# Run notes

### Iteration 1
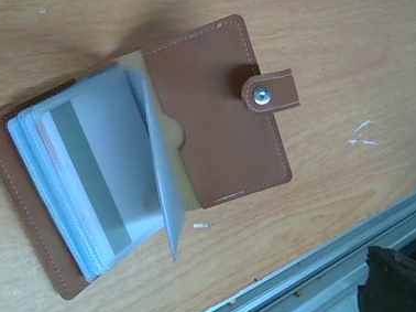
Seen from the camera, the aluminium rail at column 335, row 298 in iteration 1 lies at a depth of 390 mm.

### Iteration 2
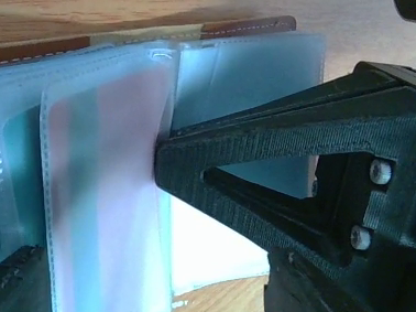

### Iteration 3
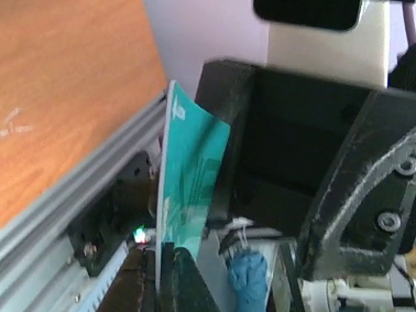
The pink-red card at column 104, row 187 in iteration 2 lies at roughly 112 mm from the camera.
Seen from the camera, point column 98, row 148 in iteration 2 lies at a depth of 106 mm.
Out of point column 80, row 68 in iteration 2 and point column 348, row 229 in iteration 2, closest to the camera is point column 80, row 68 in iteration 2.
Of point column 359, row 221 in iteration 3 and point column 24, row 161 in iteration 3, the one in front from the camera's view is point column 359, row 221 in iteration 3.
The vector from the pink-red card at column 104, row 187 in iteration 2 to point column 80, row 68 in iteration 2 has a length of 33 mm.
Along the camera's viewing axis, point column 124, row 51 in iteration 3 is 607 mm out.
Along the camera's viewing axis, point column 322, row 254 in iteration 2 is 134 mm out.
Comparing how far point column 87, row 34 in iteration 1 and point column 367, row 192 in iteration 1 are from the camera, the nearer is point column 87, row 34 in iteration 1.
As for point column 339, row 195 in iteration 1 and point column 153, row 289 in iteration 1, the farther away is point column 339, row 195 in iteration 1.
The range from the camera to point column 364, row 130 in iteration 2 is 116 mm.
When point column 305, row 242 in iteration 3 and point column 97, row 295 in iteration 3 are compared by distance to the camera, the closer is point column 305, row 242 in iteration 3.
